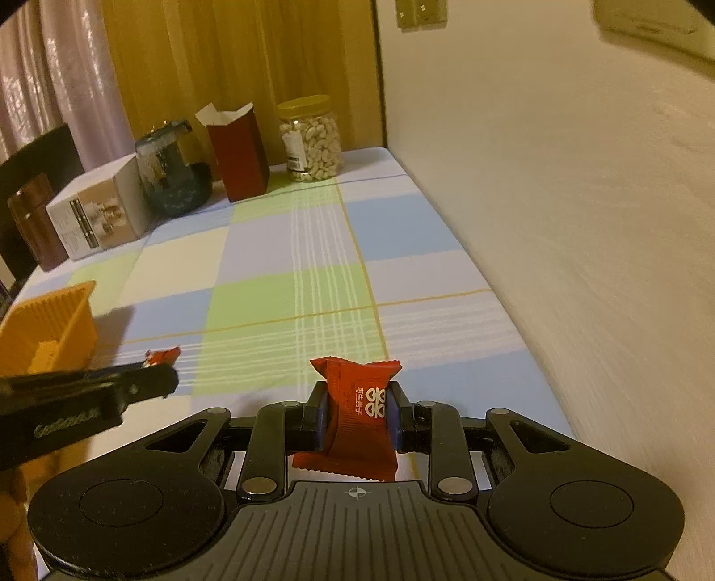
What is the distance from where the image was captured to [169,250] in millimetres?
454

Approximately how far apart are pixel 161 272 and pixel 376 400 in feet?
1.338

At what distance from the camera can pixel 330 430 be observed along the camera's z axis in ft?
0.411

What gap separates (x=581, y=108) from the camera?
0.136m

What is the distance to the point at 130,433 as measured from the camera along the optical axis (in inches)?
9.39

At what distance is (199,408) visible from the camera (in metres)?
0.256

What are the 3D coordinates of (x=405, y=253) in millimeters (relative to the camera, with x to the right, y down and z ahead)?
(56, -63, 371)

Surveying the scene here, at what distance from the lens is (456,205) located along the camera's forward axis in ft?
1.237

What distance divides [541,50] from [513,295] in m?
0.212

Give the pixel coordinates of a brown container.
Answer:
[33,223]

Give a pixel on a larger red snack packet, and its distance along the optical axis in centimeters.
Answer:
[359,422], 12.6 centimeters

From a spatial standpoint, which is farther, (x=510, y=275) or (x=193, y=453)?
(x=510, y=275)

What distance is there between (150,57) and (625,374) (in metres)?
0.790

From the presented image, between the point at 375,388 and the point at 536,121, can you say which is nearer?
the point at 375,388

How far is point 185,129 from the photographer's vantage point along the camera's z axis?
0.452m

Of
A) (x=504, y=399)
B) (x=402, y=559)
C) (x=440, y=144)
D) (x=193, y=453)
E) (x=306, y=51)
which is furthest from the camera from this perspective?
(x=306, y=51)

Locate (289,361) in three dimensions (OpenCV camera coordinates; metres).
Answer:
(-0.057, 0.045, 0.283)

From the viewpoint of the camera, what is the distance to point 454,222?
392 millimetres

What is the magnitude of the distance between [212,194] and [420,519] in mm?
646
